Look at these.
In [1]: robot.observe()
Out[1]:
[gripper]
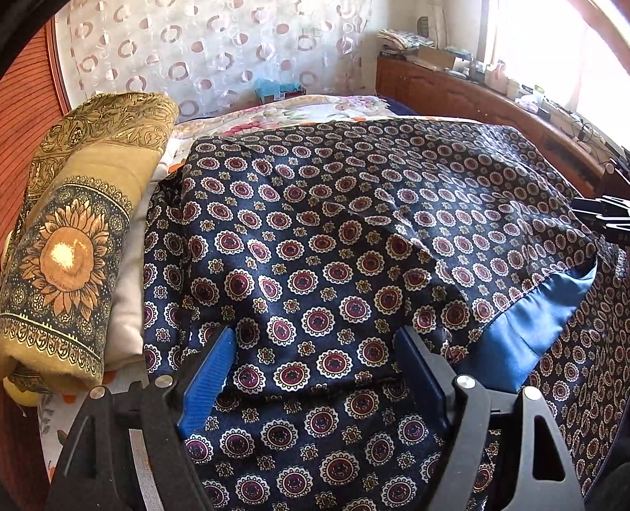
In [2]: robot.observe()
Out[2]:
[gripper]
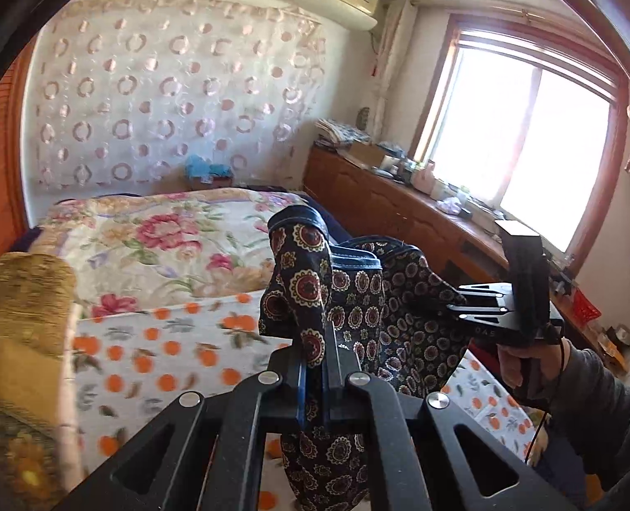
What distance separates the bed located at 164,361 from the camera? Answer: around 21.6 centimeters
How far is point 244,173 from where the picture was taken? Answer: around 189.2 centimeters
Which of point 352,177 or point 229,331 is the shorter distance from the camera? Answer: point 229,331
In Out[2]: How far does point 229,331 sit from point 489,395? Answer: around 39.5 centimeters
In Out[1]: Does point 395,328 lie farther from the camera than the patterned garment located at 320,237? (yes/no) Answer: no
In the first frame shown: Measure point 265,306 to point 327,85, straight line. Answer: around 207.6 centimeters
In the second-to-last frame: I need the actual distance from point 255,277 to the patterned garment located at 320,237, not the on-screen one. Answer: around 4.8 centimeters
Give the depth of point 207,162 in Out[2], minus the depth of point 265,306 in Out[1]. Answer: 157.9 centimeters
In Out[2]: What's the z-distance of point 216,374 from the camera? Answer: around 22.7 centimeters
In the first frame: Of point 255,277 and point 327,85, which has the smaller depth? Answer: point 255,277
